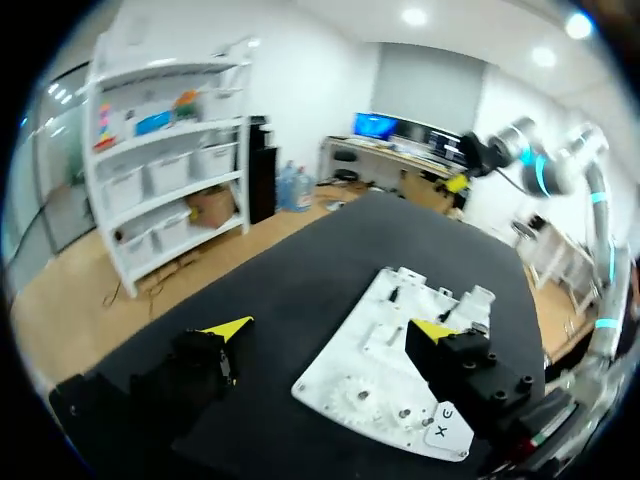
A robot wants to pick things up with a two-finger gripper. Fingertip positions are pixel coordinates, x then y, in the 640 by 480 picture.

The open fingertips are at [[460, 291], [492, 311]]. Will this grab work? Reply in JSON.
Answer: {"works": true}

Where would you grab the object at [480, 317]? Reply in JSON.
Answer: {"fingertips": [[461, 289], [492, 314]]}

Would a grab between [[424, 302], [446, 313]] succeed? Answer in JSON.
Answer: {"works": false, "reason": "misses"}

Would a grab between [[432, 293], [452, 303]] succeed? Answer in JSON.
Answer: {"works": true}

